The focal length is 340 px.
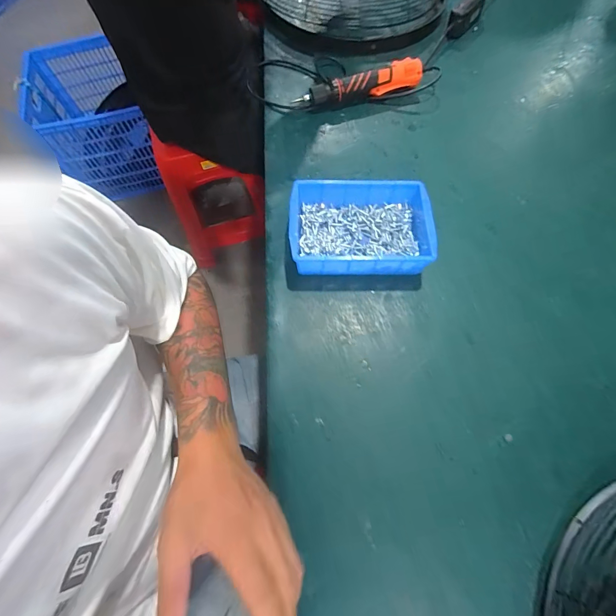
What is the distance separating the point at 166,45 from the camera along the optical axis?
702mm

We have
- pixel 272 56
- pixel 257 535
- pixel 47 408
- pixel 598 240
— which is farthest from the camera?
pixel 272 56

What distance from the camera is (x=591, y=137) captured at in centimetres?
59.0

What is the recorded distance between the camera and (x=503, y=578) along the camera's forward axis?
36.8 cm

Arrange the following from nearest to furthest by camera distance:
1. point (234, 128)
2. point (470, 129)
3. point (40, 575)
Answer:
point (40, 575), point (470, 129), point (234, 128)

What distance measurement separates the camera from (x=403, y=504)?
38.9cm

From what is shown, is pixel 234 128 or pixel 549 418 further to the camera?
pixel 234 128

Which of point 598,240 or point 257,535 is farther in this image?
point 598,240

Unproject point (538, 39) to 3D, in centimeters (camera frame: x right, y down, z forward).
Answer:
(52.4, -61.1, 69.9)

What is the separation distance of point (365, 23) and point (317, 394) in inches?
28.98

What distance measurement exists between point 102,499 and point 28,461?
0.355 feet

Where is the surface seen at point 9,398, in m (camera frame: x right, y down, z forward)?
(-0.152, 0.045, 0.179)

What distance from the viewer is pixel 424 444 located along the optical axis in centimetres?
41.2

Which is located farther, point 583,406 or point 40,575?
point 583,406

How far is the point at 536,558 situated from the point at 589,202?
1.734 ft

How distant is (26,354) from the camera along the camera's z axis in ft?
0.612

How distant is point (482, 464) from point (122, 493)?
0.376 meters

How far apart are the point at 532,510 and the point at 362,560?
0.196m

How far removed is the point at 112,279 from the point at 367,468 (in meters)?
0.333

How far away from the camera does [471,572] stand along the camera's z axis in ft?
1.222

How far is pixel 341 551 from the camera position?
1.245 feet

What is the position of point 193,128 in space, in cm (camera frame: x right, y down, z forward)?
(-28.8, -45.5, 81.7)

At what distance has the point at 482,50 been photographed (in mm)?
672
